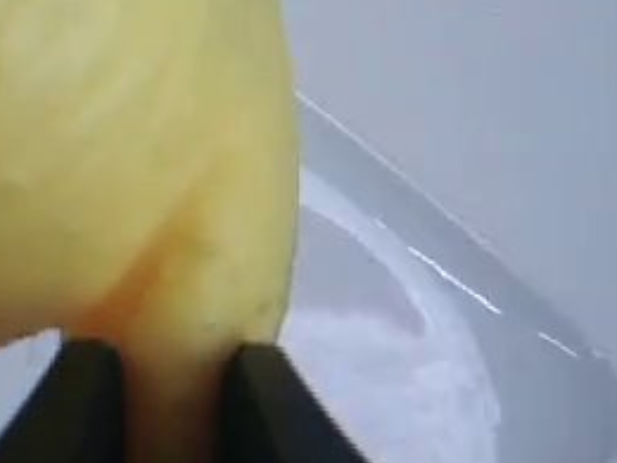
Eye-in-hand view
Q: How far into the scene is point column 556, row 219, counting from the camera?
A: Point column 556, row 219 sits about 46.4 centimetres away.
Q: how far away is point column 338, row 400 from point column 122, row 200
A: I'd say 31.6 centimetres.
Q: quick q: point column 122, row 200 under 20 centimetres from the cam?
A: Yes
